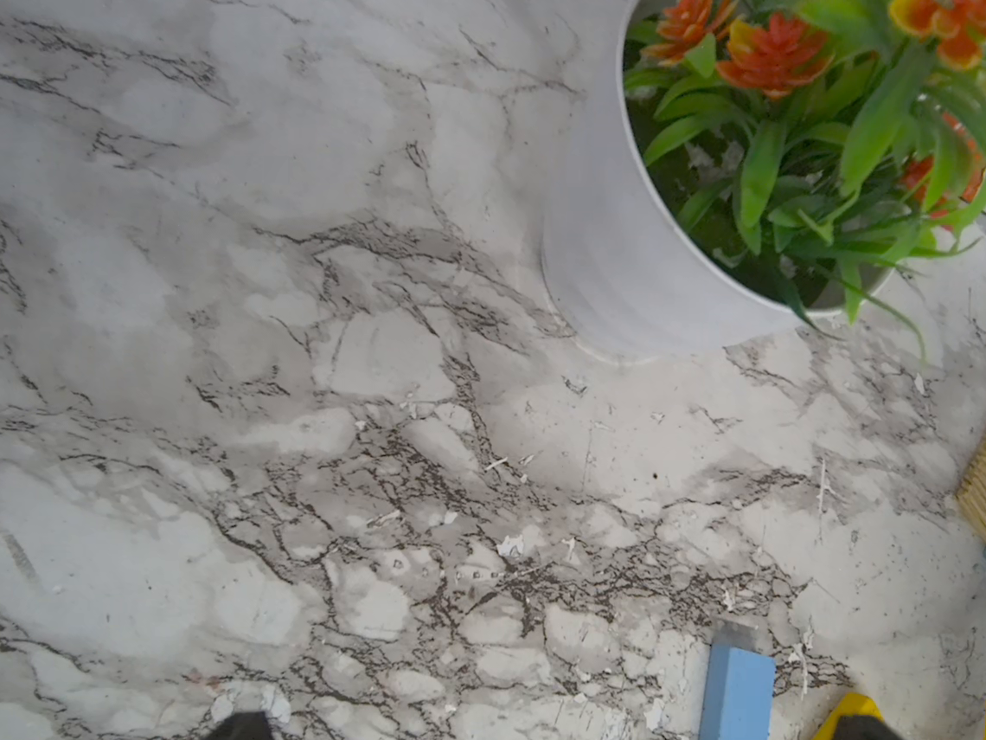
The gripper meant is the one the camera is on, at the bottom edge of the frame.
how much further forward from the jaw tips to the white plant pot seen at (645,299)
14.6 cm.

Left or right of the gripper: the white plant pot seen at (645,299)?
Right.

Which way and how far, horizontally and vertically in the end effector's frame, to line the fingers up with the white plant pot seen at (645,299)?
3.6 cm right, 2.5 cm up.

